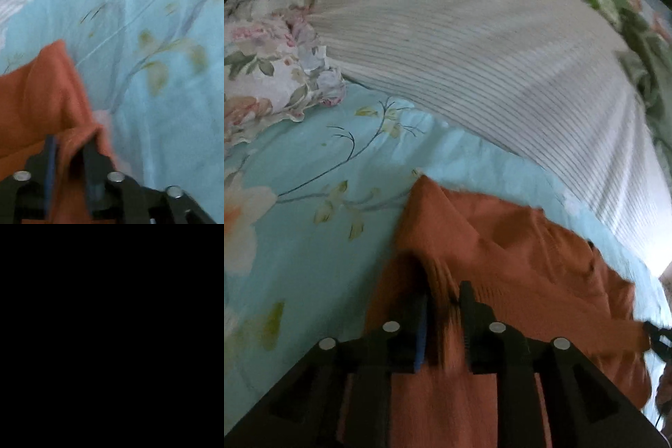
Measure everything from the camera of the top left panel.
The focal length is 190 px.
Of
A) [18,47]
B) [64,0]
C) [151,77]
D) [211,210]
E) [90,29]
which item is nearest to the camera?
[211,210]

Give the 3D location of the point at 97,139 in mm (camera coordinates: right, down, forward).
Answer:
(-8, 16, 111)

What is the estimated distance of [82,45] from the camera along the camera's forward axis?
19.2 cm

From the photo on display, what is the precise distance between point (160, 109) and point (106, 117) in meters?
0.047

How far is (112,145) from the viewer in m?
0.152

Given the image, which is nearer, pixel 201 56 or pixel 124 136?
pixel 201 56

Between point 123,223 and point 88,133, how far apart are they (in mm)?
60

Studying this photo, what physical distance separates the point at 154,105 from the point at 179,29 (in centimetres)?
5.9

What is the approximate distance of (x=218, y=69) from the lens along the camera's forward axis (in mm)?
111

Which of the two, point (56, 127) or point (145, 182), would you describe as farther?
point (56, 127)

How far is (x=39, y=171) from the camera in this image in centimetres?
8.2

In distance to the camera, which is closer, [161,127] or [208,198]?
[208,198]

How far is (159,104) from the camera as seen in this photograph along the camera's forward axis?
134mm

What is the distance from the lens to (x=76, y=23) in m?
0.206

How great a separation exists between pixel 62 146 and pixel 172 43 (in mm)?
103

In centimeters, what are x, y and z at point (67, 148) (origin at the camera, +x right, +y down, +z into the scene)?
(-2.5, 2.1, 10.7)

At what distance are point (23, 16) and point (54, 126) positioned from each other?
229 millimetres

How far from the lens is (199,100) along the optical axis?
11.7cm

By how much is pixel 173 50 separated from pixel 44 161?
111mm

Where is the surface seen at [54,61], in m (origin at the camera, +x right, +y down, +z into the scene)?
(-0.052, -0.047, 0.169)

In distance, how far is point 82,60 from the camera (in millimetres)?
187

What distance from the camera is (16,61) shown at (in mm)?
268

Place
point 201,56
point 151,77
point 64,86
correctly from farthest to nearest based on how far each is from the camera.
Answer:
1. point 64,86
2. point 151,77
3. point 201,56
